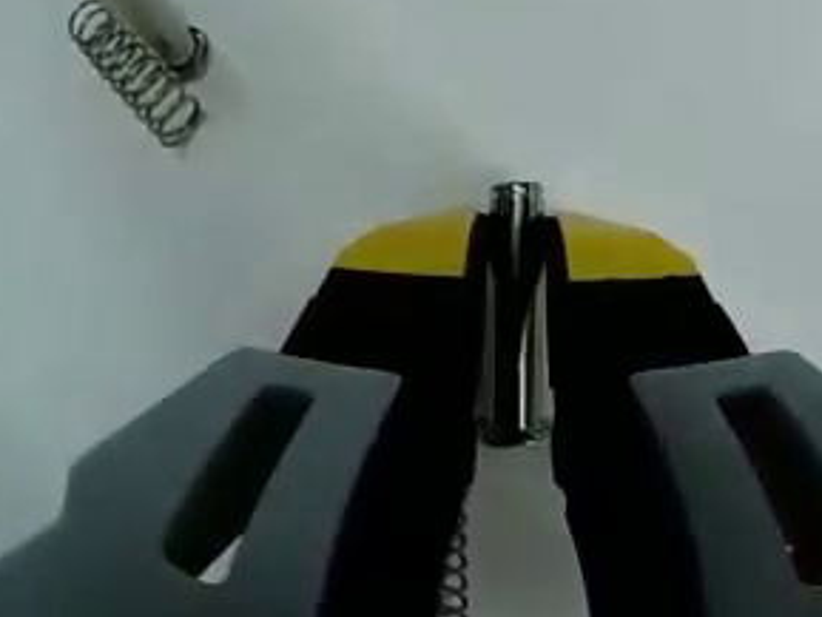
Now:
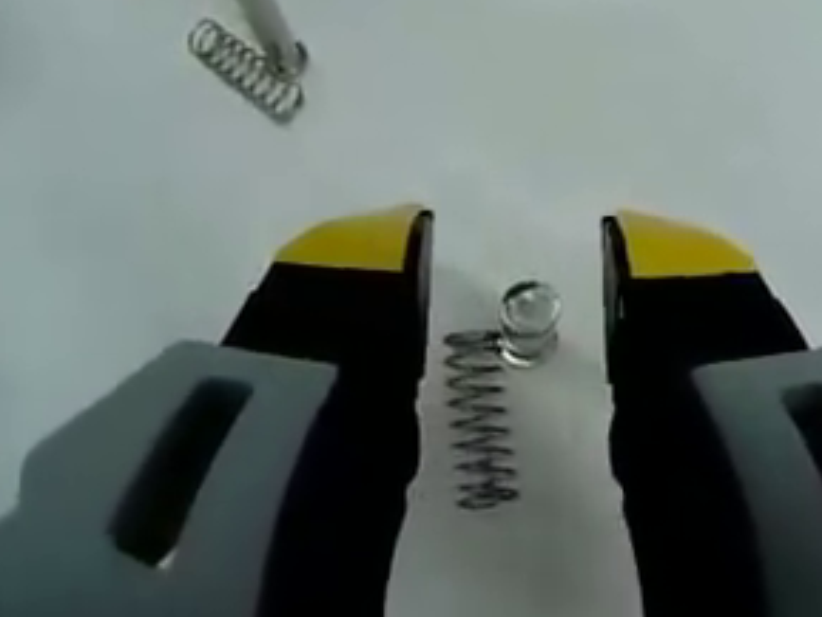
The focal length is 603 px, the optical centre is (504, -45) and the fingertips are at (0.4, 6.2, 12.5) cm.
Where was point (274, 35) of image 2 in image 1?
[160, 28]
